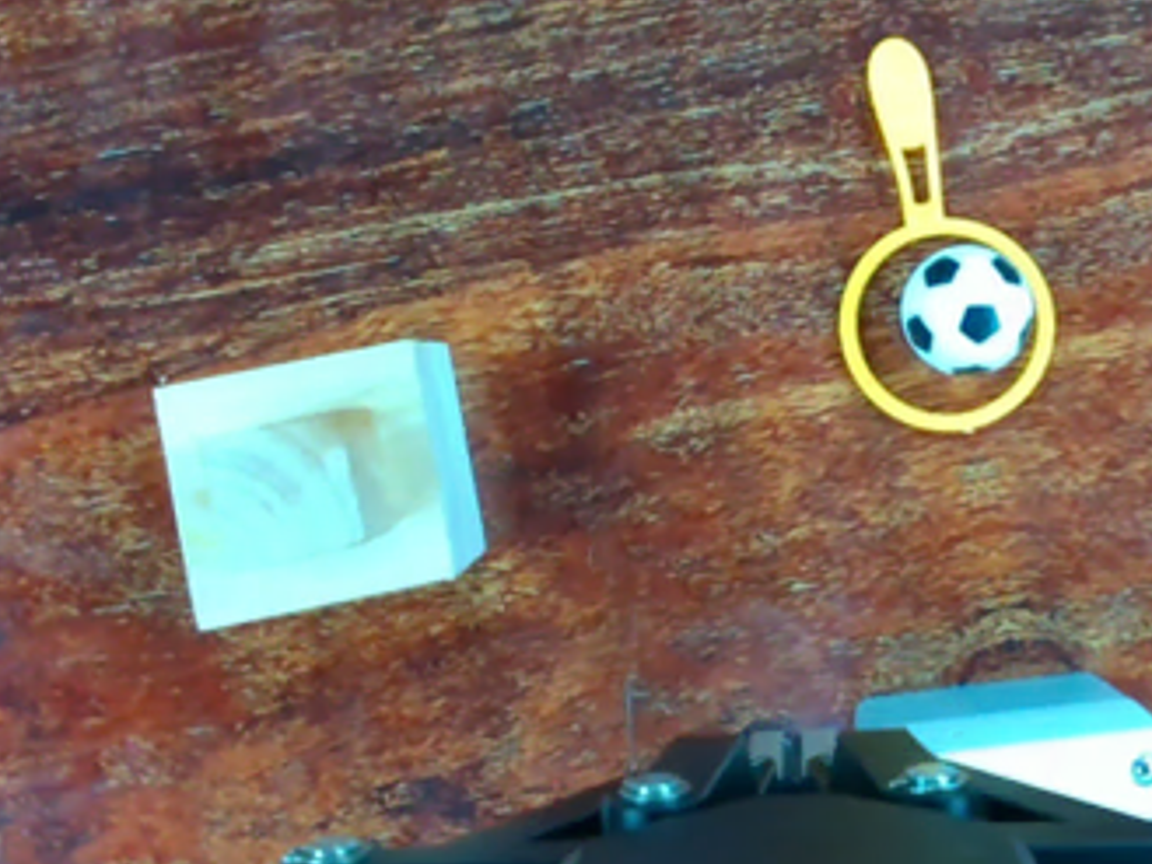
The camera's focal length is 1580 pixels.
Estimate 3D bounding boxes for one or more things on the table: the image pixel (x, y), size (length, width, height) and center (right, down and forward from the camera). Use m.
white rectangular block: [341, 477], [0.064, 0.056, 0.087], [-0.058, 0.010, 0.394] m

